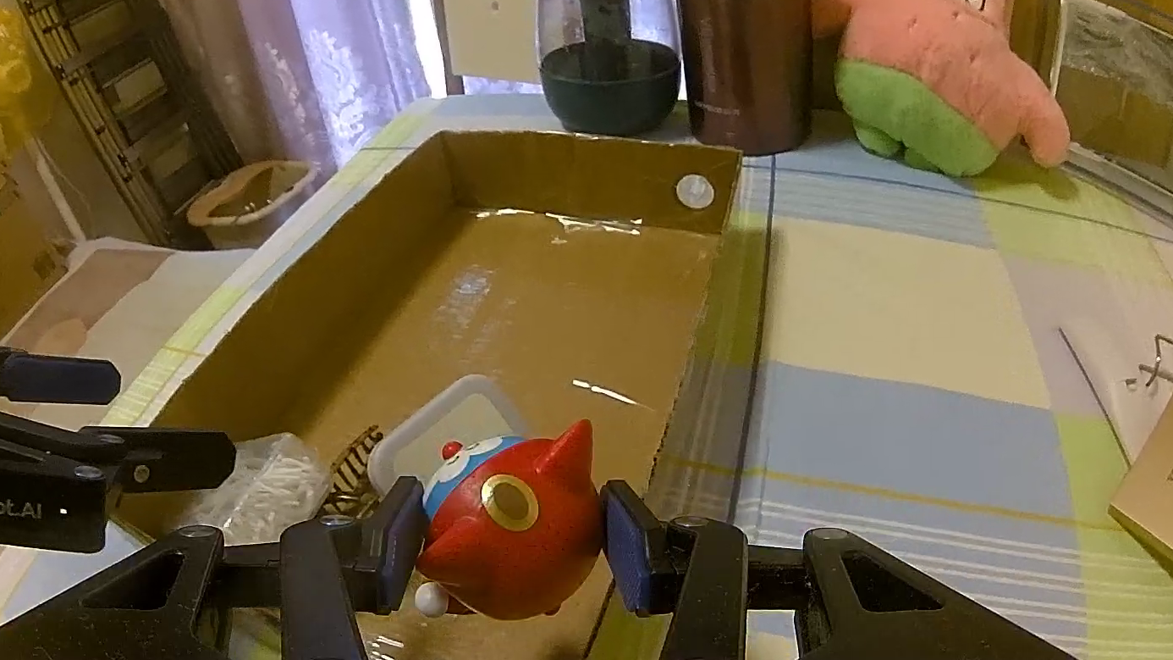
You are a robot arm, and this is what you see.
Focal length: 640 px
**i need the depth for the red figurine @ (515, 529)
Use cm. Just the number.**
11.7

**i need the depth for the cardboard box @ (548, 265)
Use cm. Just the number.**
39.9

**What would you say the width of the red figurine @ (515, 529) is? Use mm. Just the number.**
35

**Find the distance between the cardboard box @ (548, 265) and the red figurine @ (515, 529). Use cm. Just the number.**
29.5

